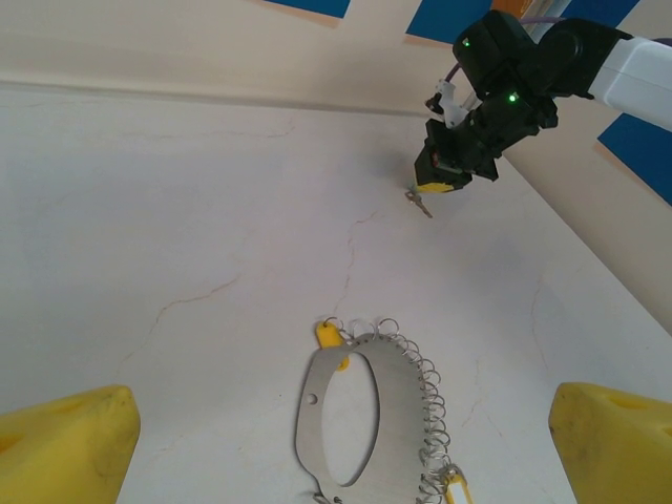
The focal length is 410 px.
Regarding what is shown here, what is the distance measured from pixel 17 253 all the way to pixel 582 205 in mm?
822

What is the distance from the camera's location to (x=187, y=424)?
29.6 cm

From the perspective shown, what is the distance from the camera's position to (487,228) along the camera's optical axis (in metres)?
0.627

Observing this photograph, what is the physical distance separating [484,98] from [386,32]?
0.264m

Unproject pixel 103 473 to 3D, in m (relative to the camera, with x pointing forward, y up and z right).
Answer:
(0.083, -0.045, -0.047)

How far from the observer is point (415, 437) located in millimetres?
358

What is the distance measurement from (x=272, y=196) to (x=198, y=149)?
0.341 feet

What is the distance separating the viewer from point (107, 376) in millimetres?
295

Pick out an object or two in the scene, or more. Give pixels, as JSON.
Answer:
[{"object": "keyring", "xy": [310, 420]}]

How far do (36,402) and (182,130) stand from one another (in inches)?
13.08

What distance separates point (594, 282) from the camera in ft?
2.132

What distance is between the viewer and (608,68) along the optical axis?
1.214ft

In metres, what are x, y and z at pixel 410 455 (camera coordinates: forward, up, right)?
(0.345, -0.171, 0.062)

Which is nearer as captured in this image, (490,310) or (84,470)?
(84,470)

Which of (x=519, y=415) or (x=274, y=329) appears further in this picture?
(x=519, y=415)

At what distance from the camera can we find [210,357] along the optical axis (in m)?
0.333

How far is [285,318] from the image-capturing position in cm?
38.4

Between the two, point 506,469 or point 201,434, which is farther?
point 506,469
